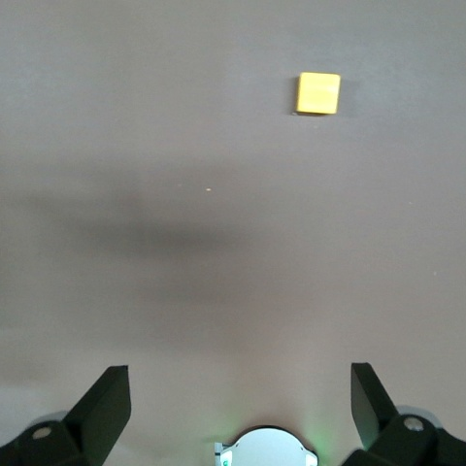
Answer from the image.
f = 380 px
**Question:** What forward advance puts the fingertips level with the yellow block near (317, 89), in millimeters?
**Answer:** 361 millimeters

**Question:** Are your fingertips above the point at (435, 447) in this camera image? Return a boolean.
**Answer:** True

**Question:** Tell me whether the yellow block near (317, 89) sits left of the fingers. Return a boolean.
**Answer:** False

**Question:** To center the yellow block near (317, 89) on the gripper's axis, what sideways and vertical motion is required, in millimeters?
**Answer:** 84 millimeters to the right / 212 millimeters up

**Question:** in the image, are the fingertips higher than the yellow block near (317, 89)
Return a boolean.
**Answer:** False

